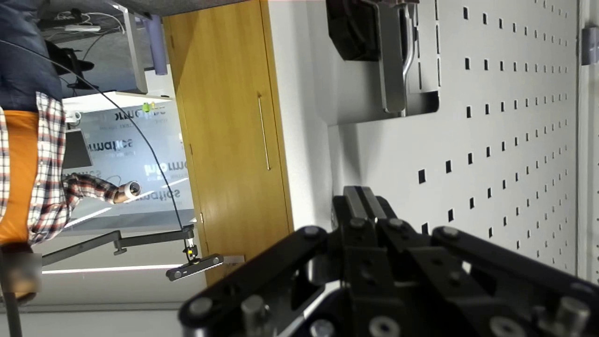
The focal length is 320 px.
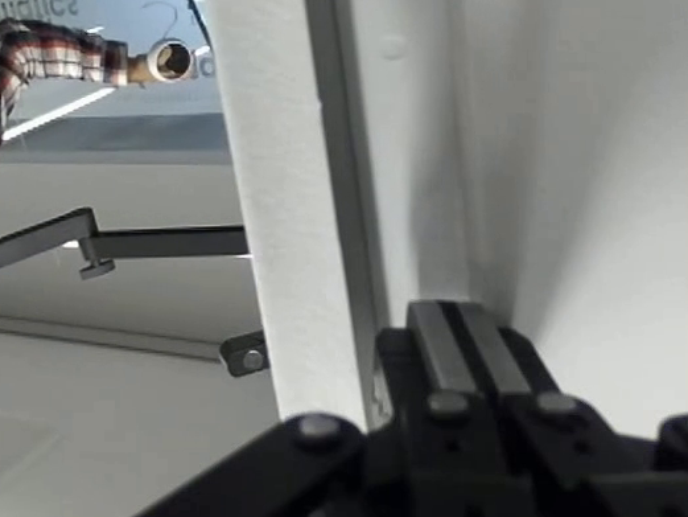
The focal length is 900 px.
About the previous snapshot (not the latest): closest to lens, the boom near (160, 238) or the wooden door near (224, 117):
the boom
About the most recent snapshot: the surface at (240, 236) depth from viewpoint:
2.9 feet
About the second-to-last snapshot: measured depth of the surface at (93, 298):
12.3 feet
